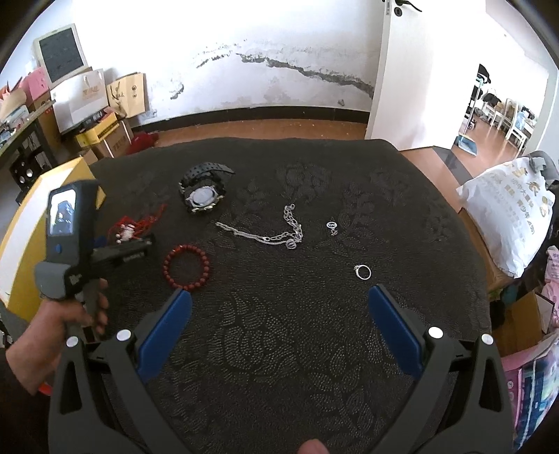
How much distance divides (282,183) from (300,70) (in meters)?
1.31

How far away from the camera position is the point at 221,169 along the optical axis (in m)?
0.28

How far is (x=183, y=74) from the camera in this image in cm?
112.8

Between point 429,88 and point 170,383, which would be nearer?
point 170,383

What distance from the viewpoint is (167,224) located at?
29.0cm

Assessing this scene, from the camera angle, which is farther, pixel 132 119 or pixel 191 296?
pixel 132 119

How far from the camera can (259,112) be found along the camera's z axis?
1421 millimetres

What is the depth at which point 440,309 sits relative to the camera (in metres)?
0.20

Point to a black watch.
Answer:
(204, 194)

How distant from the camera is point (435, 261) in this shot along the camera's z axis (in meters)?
0.24

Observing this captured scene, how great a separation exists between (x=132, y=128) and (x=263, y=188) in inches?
73.48

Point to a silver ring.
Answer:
(362, 271)

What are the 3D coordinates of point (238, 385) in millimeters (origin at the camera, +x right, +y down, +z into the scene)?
(-41, 153, 166)

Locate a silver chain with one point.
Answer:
(296, 232)

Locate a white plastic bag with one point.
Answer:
(510, 213)

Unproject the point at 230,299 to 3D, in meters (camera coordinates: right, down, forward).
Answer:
(-0.055, 0.078, 0.223)

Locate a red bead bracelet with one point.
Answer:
[187,267]

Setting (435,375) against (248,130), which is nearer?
(435,375)

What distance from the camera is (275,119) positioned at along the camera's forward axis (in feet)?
4.79

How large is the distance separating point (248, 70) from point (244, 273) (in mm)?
1469

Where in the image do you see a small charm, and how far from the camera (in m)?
[332, 226], 0.281 m

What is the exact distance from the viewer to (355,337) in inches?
7.62

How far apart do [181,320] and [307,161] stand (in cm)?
34.3
